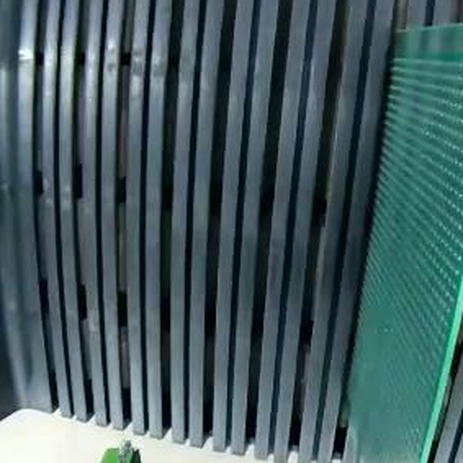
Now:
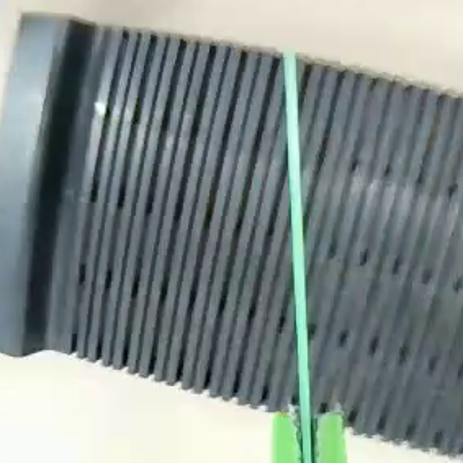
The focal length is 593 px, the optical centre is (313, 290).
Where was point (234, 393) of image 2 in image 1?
[291, 450]
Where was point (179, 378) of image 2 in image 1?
[208, 436]
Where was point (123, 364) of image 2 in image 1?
[126, 421]
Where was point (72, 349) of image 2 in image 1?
[54, 405]
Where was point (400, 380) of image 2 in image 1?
out of view
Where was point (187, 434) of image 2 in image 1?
out of view
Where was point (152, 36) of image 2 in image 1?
out of view
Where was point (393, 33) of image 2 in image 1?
out of view
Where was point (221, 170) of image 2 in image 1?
[227, 120]
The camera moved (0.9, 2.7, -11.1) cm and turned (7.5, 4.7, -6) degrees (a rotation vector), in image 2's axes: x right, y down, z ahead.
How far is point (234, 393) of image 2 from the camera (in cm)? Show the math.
Same point in image 1: (291, 450)
Lens distortion: small
Without the rotation = (291, 450) rotated by (-7.5, -4.7, 6) degrees = (218, 532)
Parallax in y = 532 - 393 = 139 px
Pixels from centre = 532 - 290 = 242 px
Depth = (focal length × move down - pixels from centre × move ahead) / parallax = (593 × 2.7 - 242 × (-11.1)) / 139 = (1601.1 - (-2686.2)) / 139 = 4287.3 / 139 = 30.8 cm
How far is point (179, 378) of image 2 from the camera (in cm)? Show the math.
Same point in image 1: (208, 436)
Lens distortion: small
Without the rotation = (208, 436) rotated by (-7.5, -4.7, 6) degrees = (132, 510)
Parallax in y = 510 - 378 = 132 px
Pixels from centre = 510 - 290 = 220 px
Depth = (focal length × move down - pixels from centre × move ahead) / parallax = (593 × 2.7 - 220 × (-11.1)) / 132 = (1601.1 - (-2442)) / 132 = 4043.1 / 132 = 30.6 cm
